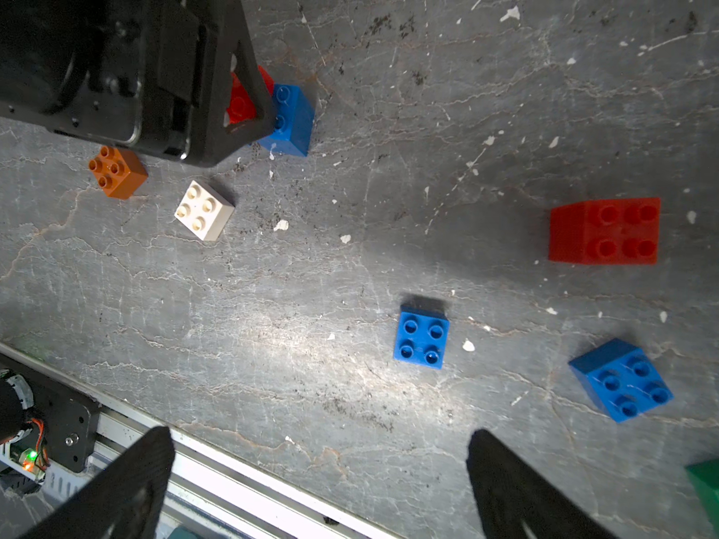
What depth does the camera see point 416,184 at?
Around 219 millimetres
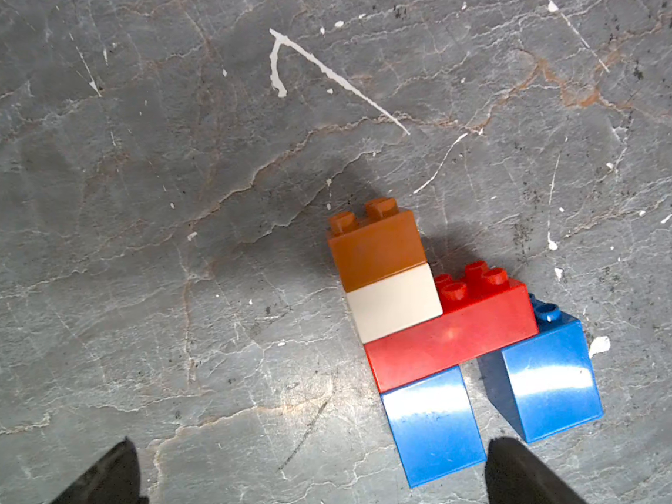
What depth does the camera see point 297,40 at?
Around 159 millimetres
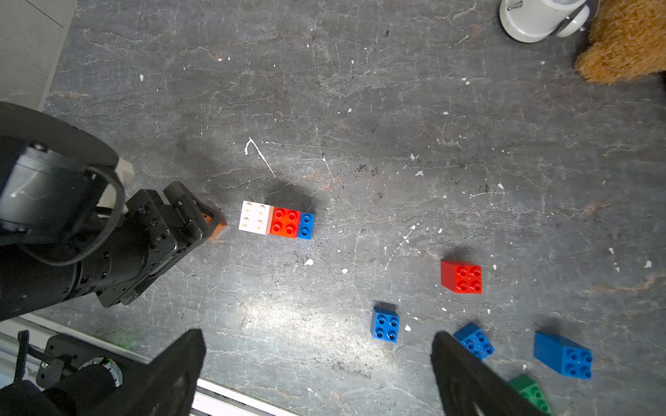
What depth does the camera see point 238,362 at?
Around 330 millimetres
